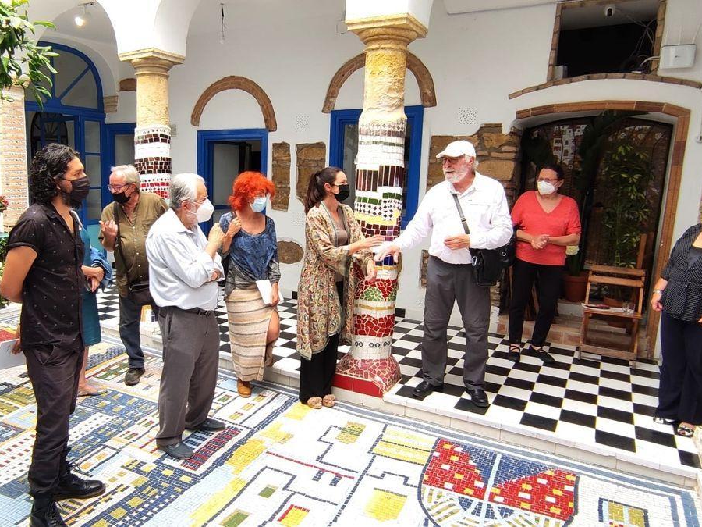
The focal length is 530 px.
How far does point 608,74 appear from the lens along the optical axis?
5.15m

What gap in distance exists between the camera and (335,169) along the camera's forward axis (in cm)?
388

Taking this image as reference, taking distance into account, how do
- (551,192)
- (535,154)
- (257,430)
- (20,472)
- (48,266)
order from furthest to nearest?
(535,154) → (551,192) → (257,430) → (20,472) → (48,266)

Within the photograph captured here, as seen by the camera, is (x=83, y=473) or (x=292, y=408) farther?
(x=292, y=408)

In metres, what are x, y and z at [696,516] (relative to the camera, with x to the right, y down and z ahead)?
(1.91, 1.39, 3.02)

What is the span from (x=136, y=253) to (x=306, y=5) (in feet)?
13.4

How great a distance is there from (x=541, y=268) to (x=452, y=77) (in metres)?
2.39

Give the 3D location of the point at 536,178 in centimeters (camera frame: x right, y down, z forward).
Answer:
(217, -100, 637)

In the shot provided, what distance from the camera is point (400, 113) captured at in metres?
4.01

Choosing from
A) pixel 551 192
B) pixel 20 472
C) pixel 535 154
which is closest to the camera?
pixel 20 472

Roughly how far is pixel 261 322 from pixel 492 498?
201cm

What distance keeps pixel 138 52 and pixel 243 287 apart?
9.59ft

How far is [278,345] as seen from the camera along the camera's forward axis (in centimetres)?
524

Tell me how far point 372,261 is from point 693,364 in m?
2.28

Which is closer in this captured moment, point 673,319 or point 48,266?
point 48,266

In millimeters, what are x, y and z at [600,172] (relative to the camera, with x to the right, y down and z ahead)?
(2779, -1020, 6079)

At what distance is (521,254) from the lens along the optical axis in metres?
5.11

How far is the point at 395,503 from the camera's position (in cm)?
303

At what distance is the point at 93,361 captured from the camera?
488 centimetres

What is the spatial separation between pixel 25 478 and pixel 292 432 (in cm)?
165

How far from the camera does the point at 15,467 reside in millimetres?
3147

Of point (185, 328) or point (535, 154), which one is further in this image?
point (535, 154)

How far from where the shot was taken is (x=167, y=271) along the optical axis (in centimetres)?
306
